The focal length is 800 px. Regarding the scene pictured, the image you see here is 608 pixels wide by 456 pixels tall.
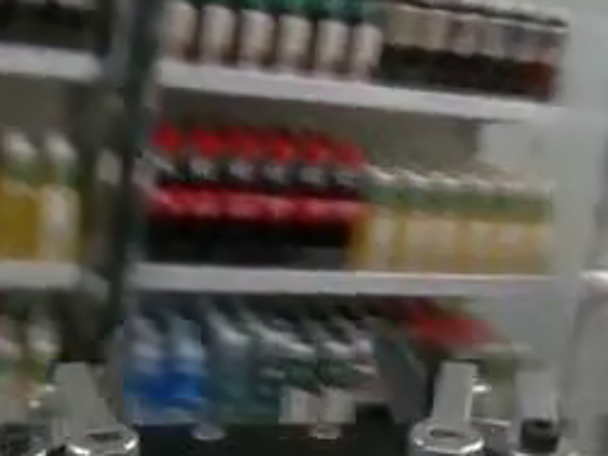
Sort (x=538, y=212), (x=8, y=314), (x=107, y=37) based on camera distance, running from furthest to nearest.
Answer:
(x=538, y=212), (x=8, y=314), (x=107, y=37)

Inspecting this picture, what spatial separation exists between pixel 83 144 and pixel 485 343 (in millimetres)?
945

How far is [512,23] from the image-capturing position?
1.62 metres

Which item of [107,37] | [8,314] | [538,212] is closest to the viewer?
[107,37]

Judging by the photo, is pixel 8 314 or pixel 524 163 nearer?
pixel 8 314

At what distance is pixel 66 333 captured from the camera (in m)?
1.39

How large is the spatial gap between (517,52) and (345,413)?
31.28 inches

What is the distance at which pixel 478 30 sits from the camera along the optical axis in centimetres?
160.2

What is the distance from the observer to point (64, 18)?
131.3 cm

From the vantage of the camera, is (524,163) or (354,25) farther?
(524,163)

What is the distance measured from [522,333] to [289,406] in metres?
0.57

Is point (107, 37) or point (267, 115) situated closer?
point (107, 37)

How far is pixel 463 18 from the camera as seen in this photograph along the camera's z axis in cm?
157.9

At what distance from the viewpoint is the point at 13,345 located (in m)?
1.36

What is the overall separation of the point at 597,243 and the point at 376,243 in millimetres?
435

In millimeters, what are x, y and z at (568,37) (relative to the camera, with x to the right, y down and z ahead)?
(530, -389, 1671)

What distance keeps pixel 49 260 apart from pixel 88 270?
0.305ft

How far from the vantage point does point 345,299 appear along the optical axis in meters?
1.85

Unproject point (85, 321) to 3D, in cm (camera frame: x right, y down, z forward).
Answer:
(-36.1, 15.3, 130.2)

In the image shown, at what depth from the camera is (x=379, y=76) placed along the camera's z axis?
1.57m

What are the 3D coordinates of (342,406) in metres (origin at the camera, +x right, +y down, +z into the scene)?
(0.069, 0.342, 1.612)

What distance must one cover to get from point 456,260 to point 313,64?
49.8 centimetres

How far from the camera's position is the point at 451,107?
1.58 metres
